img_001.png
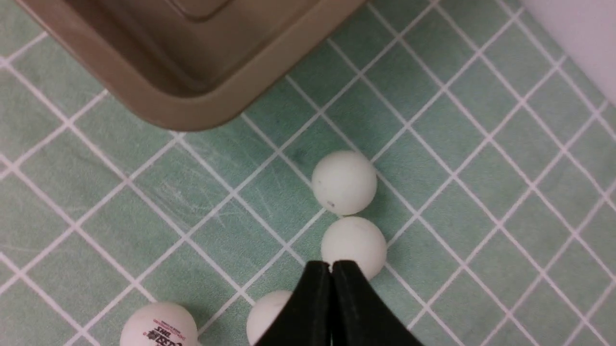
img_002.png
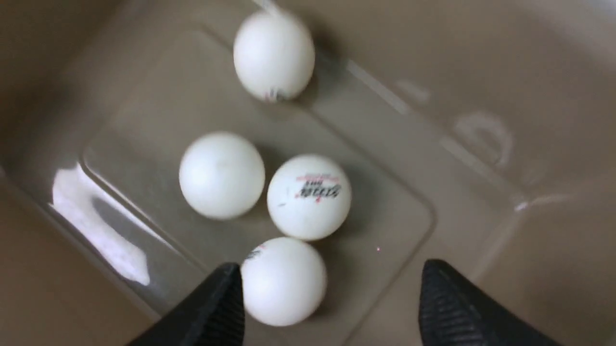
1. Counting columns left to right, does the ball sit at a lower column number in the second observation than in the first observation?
yes
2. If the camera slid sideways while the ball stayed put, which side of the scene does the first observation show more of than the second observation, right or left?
left
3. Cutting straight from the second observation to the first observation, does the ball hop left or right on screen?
right
